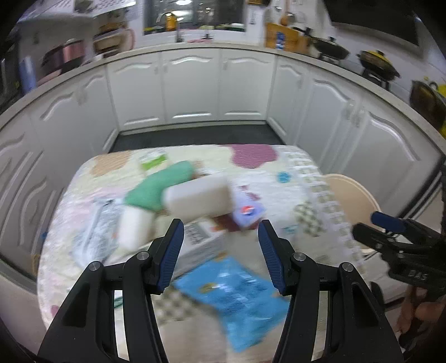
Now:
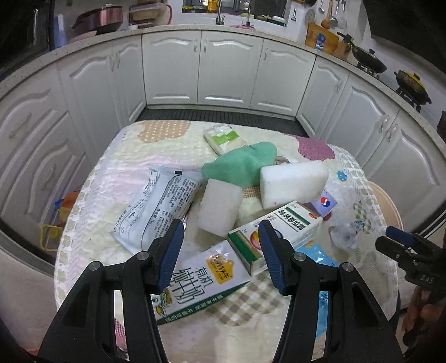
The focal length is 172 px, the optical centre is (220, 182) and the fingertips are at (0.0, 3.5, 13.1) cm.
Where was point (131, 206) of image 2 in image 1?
[81, 232]
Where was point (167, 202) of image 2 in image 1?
[99, 226]
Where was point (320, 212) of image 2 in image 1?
[241, 223]
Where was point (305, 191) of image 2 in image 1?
[211, 205]
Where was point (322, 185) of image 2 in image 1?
[229, 197]
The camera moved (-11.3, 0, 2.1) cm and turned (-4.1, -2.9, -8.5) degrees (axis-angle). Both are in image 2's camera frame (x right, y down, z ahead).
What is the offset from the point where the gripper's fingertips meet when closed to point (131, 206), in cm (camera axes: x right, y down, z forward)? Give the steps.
In image 1: (81, 232)
Lens distortion: too large to triangulate
Depth by eye ≈ 20.0 cm
Right of the camera ≈ -11.6 cm
Down from the camera ≈ 3.1 cm
Offset = (right, down, depth) - fingertips = (-11.6, 3.1, 20.0) - (0.0, 3.5, 13.1) = (-11.6, -0.4, 6.9) cm
Would closing now pinch that exact spot? no
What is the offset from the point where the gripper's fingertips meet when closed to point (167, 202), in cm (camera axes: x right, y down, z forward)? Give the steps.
In image 1: (99, 226)
Lens distortion: too large to triangulate
Depth by eye ≈ 19.4 cm
Right of the camera ≈ -6.3 cm
Down from the camera ≈ 2.3 cm
Offset = (right, down, depth) - fingertips = (-6.3, 2.3, 19.4) - (0.0, 3.5, 13.1) = (-6.3, -1.2, 6.3) cm
Would closing now pinch that exact spot? no
